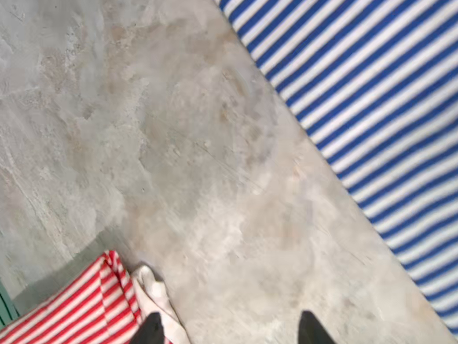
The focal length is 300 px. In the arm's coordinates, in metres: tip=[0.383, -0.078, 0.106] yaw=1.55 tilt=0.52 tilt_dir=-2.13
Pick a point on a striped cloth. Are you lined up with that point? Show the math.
Striped cloth: pixel (445, 19)
Where the gripper would land: (299, 211)
Error right in the image ≈ 0.064 m
Error up in the image ≈ 0.098 m
Image right, in the arm's axes = (cos(yaw), sin(yaw)) = (cos(1.55), sin(1.55)) = (0.021, 1.000)
Image up, in the arm's axes = (-sin(yaw), cos(yaw)) = (-1.000, 0.021)
Move = error right × image right + error up × image up = 0.064 × (0.021, 1.000) + 0.098 × (-1.000, 0.021) = (-0.097, 0.066) m
New position = tip + move = (0.383, -0.078) + (-0.097, 0.066) = (0.286, -0.012) m
Distance to move = √((-0.097)² + 0.066²) = 0.117 m
Lined up (within 0.02 m)? 0.117 ≥ 0.02, so no
